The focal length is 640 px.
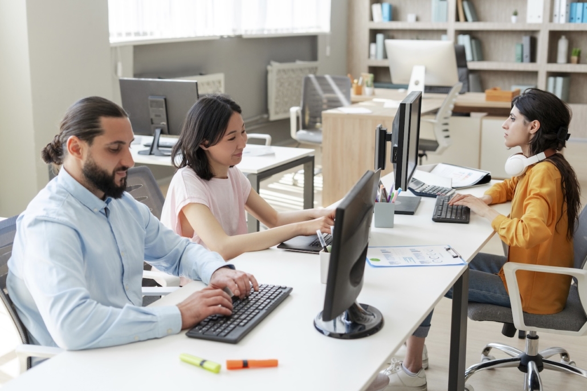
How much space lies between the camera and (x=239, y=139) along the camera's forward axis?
6.78 feet

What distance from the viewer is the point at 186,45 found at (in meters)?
5.37

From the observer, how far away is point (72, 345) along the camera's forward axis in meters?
1.24

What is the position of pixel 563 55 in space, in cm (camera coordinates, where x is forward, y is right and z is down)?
(676, 286, -148)

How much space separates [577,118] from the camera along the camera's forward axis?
678 cm

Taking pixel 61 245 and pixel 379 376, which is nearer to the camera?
pixel 61 245

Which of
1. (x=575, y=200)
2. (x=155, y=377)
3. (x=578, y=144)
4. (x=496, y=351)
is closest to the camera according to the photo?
(x=155, y=377)

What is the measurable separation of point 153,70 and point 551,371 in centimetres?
372

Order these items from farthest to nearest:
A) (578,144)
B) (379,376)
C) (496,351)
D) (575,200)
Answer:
(578,144) → (496,351) → (575,200) → (379,376)

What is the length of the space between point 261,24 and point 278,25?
0.38 meters

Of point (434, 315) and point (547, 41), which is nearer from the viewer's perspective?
point (434, 315)

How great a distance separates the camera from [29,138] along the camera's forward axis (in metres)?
3.71

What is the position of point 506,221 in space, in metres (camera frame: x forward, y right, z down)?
(2.04, 0.68, 0.08)

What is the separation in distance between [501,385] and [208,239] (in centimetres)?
123

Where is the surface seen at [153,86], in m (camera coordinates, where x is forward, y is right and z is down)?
(3.47, -0.77, -0.59)

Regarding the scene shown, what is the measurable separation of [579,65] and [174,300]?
6.25 meters

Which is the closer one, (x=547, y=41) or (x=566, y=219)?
(x=566, y=219)

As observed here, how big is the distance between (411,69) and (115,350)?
4628 millimetres

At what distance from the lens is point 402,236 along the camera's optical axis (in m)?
2.09

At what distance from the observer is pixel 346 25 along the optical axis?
7.73 meters

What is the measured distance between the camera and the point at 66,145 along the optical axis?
142cm

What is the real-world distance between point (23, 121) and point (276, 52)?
11.9 ft

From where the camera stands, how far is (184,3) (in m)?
5.20
